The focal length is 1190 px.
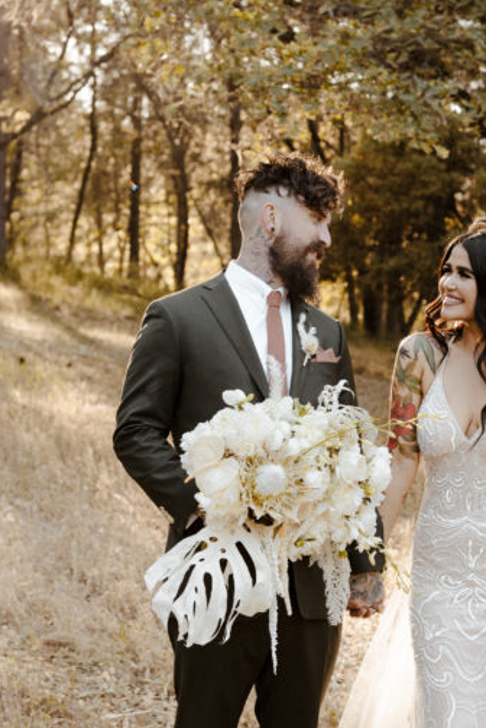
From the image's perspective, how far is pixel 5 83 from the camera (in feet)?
67.0

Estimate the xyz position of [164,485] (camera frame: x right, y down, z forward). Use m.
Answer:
(-0.23, 0.36, 3.58)

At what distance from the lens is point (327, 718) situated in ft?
20.2

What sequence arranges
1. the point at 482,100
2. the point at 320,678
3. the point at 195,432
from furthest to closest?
the point at 482,100
the point at 320,678
the point at 195,432

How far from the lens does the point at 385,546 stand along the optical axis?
12.3 ft

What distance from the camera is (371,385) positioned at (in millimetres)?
16967

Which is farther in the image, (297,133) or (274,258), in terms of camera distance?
(297,133)

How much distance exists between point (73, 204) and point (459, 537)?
108 feet

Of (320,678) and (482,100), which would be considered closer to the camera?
(320,678)

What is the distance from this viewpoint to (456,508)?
412cm

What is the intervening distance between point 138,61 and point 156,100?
10.2 meters

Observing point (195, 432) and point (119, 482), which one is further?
point (119, 482)

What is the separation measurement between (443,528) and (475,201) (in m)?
15.2

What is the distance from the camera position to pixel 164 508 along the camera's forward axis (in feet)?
12.0

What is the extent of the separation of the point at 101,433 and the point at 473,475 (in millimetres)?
6671

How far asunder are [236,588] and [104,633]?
3447 mm

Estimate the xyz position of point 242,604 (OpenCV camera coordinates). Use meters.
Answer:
(0.00, 0.68, 3.46)

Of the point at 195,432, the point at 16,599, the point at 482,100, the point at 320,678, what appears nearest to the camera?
the point at 195,432

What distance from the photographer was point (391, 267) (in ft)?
62.0

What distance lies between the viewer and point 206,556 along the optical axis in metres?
3.45

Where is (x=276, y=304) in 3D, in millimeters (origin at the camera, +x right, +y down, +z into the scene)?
(109, -191, 3804)

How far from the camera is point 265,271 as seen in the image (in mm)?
3819

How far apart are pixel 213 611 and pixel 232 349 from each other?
2.60ft
